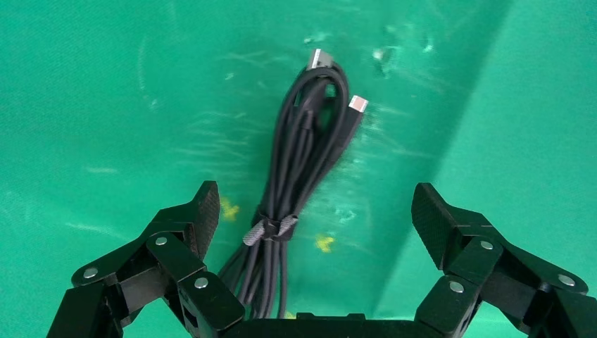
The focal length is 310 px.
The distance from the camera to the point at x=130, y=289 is 97mm.
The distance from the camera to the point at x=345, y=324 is 71mm.
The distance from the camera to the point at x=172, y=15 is 171mm.
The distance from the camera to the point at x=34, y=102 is 188mm.
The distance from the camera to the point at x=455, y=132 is 178mm.
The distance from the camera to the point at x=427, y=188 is 144mm.
